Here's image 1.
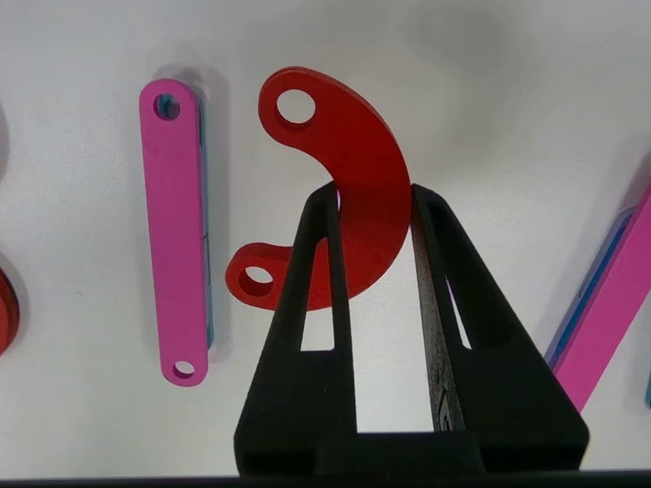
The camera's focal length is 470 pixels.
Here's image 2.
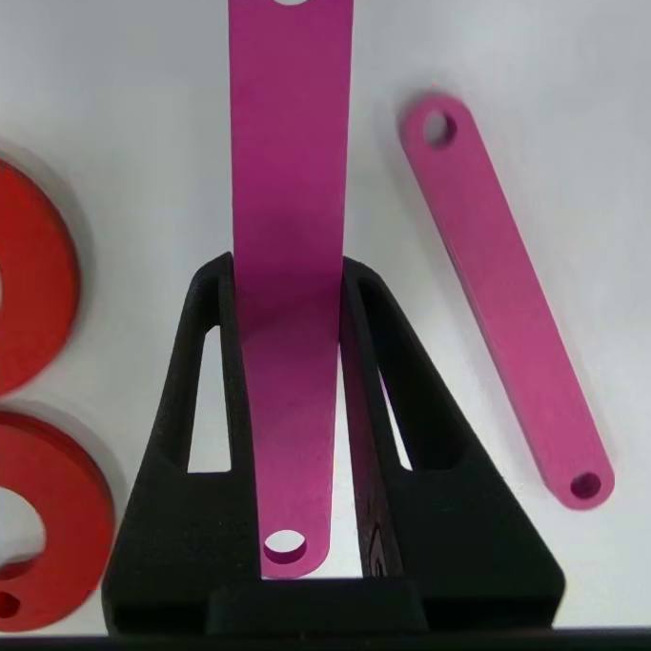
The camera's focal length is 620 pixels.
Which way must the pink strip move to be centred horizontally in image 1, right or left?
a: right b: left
a
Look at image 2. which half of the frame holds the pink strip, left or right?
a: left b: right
b
